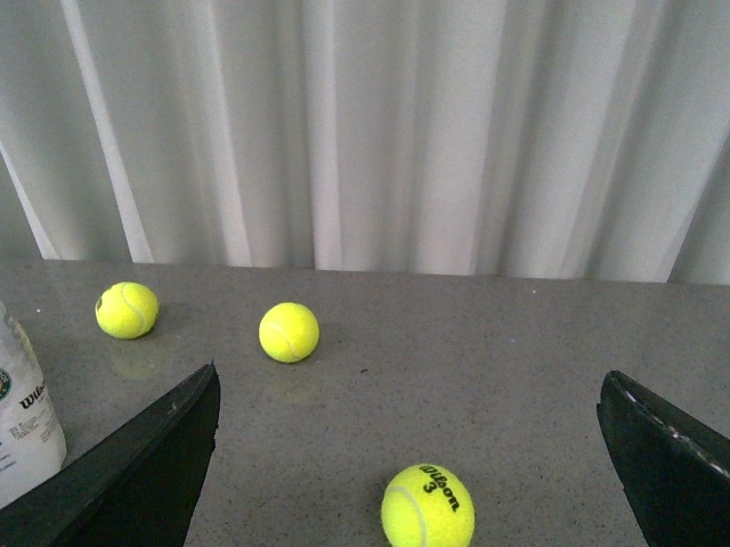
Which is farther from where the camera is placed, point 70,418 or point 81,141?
point 81,141

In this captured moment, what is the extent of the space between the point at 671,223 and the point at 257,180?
2.000 ft

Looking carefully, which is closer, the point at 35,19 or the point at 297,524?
the point at 297,524

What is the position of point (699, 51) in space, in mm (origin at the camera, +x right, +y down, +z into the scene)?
(409, -279, 552)

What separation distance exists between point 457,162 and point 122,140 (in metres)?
0.46

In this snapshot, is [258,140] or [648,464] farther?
[258,140]

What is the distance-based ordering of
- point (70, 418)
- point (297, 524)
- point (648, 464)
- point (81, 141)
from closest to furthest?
point (648, 464)
point (297, 524)
point (70, 418)
point (81, 141)

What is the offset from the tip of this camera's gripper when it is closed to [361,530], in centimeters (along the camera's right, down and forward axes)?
(-1.1, 17.4, 25.2)

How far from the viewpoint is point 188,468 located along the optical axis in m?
0.09

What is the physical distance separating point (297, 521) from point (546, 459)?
0.750 ft

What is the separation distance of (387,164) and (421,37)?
0.17 m

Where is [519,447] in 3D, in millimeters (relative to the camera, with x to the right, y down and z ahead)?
(145, 158, 425)

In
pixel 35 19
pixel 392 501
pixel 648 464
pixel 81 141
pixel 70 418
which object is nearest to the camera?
pixel 648 464

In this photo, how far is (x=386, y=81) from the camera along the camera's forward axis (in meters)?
0.58

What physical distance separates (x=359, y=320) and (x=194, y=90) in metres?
0.38

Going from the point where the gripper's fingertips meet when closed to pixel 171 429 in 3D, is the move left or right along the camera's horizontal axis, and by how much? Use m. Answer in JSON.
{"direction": "left", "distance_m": 0.042}

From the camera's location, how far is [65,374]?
1.626 feet

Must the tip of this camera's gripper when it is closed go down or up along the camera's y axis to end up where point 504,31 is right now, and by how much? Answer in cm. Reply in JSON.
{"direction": "up", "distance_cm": 31.9}

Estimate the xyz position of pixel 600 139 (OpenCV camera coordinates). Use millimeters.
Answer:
(314, -187, 602)

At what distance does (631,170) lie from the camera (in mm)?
648

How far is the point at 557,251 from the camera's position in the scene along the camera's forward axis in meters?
0.69

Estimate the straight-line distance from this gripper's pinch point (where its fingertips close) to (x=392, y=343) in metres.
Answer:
0.46

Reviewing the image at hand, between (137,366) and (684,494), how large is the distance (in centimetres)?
53.8

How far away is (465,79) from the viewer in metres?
0.57

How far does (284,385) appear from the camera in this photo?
0.49m

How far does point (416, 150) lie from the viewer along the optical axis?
633 mm

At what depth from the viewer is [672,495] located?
3.07 inches
